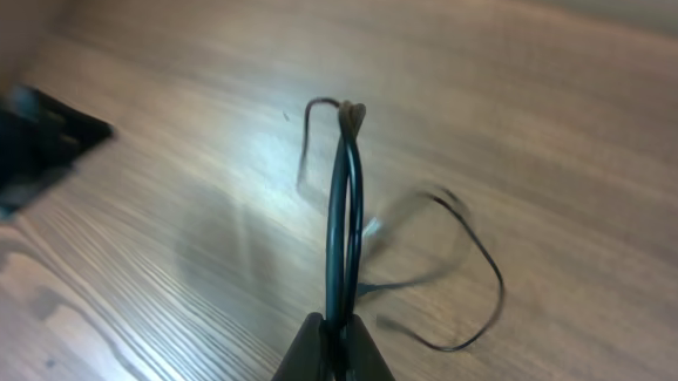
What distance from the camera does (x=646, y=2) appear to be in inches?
15.82

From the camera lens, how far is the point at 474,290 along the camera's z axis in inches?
15.45

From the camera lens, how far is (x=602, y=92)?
0.414 metres

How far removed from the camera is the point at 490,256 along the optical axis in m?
0.397

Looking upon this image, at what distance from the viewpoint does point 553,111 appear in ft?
1.380

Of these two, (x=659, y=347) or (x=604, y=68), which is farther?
(x=604, y=68)

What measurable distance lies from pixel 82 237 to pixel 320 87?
1.287 feet

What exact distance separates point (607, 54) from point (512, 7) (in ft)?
0.395

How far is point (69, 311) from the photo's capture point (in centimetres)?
49.9

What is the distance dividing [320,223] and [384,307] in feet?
0.390

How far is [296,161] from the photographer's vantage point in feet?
1.569

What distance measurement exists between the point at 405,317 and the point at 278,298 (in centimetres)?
14.5

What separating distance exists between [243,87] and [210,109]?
0.183ft

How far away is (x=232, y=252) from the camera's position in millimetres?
466

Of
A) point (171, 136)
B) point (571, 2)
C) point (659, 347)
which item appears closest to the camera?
point (659, 347)

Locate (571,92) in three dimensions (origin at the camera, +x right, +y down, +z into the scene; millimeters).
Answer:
(258, -109, 422)

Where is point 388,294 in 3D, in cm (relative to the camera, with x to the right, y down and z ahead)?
(5.4, 11.3, 41.1)

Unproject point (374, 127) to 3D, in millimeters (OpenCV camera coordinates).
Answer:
(43, -77, 466)

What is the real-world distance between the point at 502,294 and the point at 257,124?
35.7cm

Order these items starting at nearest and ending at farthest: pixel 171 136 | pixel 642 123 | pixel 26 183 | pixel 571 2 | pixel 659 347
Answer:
pixel 26 183 < pixel 659 347 < pixel 642 123 < pixel 571 2 < pixel 171 136

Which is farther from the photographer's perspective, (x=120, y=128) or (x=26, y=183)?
(x=120, y=128)

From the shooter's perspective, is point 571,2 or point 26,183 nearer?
point 26,183

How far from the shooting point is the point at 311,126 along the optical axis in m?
0.487
